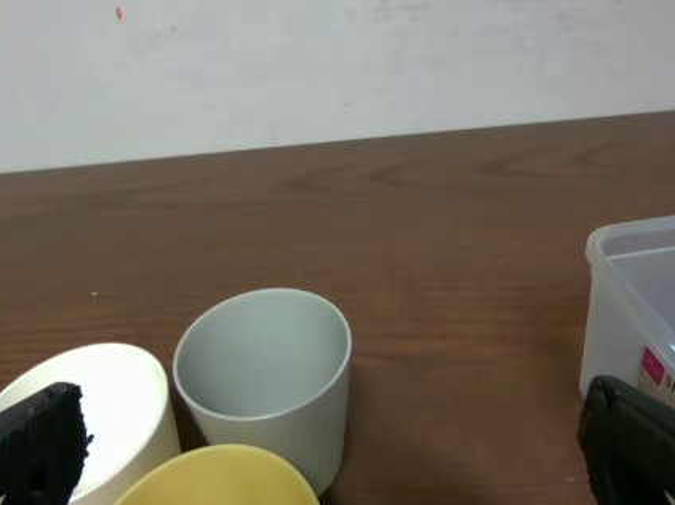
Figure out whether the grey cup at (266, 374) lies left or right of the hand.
left

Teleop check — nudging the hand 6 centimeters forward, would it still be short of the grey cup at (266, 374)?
yes

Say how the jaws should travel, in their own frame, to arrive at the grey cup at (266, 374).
left 2.9 centimeters; down 11.8 centimeters; forward 13.8 centimeters

